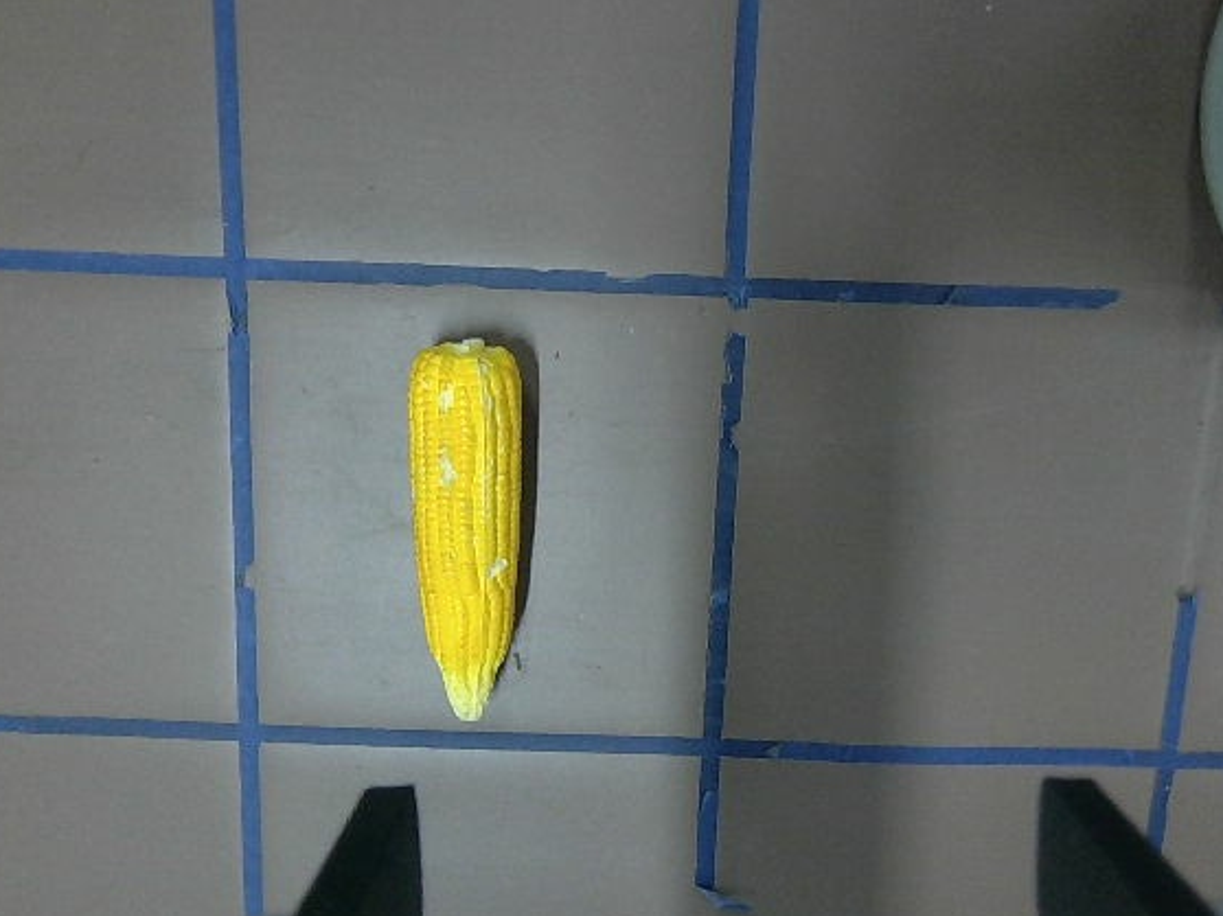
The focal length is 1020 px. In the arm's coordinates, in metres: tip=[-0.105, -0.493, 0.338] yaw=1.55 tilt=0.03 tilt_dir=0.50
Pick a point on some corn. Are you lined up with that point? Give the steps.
Corn: pixel (463, 404)
Going straight down, the gripper lands at: (661, 462)
Error right in the image ≈ -0.088 m
Error up in the image ≈ 0.035 m
Image right, in the arm's axes = (cos(yaw), sin(yaw)) = (cos(1.55), sin(1.55)) = (0.021, 1.000)
Image up, in the arm's axes = (-sin(yaw), cos(yaw)) = (-1.000, 0.021)
Move = error right * image right + error up * image up = -0.088 * (0.021, 1.000) + 0.035 * (-1.000, 0.021) = (-0.037, -0.087) m
Goal = tip + move = (-0.105, -0.493) + (-0.037, -0.087) = (-0.142, -0.580) m
Distance to move = sqrt((-0.037)^2 + (-0.087)^2) = 0.095 m
Lined up (within 0.02 m)? 0.095 >= 0.02, so no
